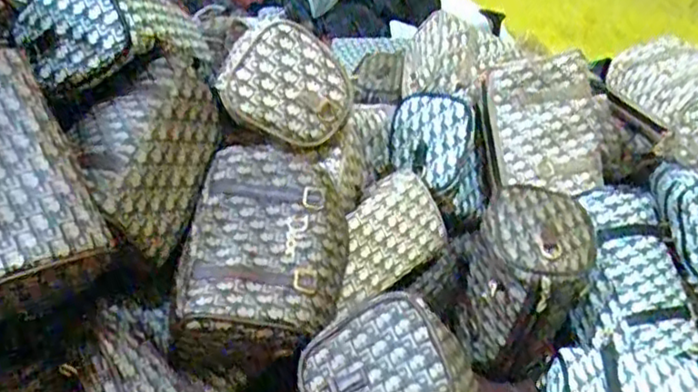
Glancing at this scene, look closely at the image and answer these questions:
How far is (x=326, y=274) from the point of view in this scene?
0.682 meters

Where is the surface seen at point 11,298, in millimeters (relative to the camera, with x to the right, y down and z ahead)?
(-286, 87, 574)

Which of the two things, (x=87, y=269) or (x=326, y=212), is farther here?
(x=326, y=212)

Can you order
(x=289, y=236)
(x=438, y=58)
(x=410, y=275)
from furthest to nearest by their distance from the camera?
(x=438, y=58) > (x=410, y=275) > (x=289, y=236)

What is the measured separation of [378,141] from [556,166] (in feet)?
0.916

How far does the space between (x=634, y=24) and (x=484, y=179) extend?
155.0 centimetres

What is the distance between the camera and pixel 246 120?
2.521ft

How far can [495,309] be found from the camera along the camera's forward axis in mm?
843

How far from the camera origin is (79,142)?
69.2 centimetres

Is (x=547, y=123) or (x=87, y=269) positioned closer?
(x=87, y=269)

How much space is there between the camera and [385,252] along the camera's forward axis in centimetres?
81.2

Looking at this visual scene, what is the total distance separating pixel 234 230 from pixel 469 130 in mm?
379

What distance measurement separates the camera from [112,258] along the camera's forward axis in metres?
0.618

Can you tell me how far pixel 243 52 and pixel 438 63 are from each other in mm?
374

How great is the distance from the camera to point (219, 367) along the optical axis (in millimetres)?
670

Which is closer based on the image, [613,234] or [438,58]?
[613,234]

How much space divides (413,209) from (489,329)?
0.178 m

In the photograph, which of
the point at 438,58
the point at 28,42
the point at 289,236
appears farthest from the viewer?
the point at 438,58

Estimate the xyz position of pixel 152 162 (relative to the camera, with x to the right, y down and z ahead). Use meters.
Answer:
(-0.200, -0.034, 0.690)

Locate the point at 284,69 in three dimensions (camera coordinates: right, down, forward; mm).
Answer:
(-74, -144, 770)

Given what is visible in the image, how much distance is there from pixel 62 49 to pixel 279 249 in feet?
1.053

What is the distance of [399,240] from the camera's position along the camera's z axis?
827 mm

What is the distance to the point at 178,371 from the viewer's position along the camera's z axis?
66.5 centimetres
